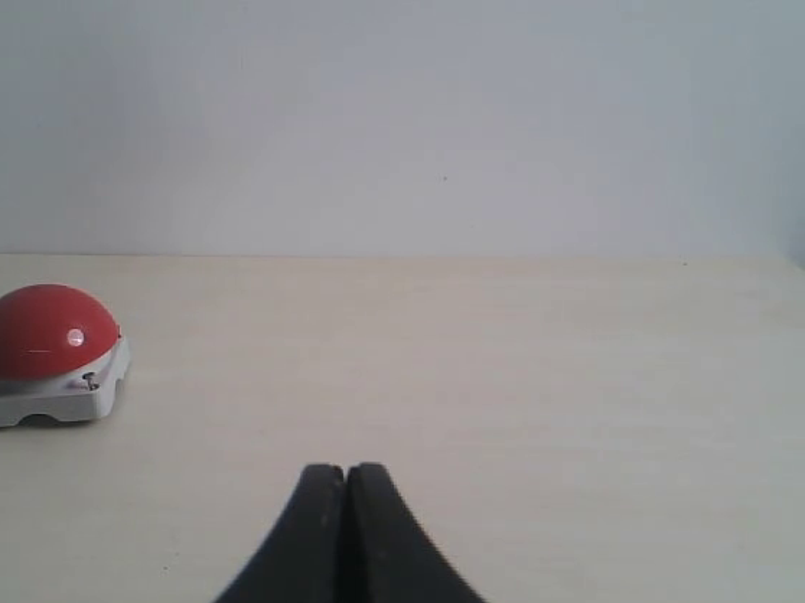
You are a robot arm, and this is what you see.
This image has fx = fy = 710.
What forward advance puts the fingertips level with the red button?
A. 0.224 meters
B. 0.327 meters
B
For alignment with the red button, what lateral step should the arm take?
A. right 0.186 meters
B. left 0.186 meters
B
